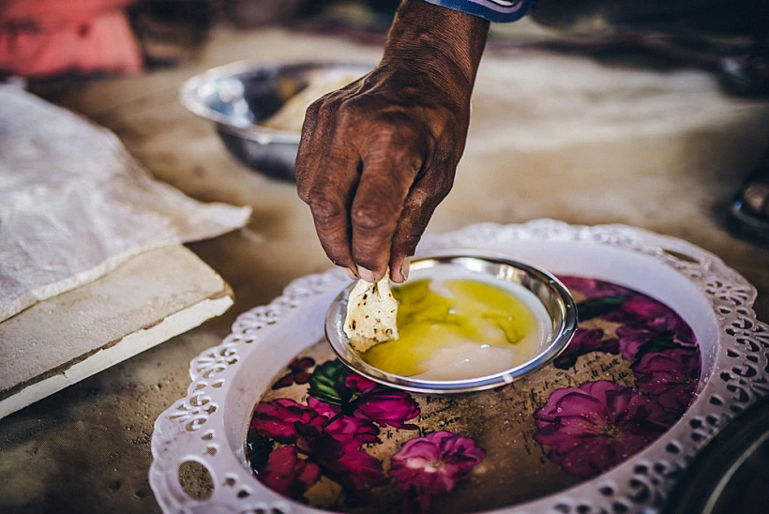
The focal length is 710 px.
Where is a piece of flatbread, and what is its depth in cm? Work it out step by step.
Position in the image: (370, 314)
Edge pixels: (362, 352), (387, 270)
Size in the image = √((387 - 362)² + (352 - 270)²) = 86 px
Real size ≈ 5.0 cm
Distance from the camera = focal length · real size / size in the image = 710 · 5.0 / 86 = 41.3 cm
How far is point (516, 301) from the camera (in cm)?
45.7
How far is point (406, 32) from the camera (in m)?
0.438
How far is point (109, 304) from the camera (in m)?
0.474
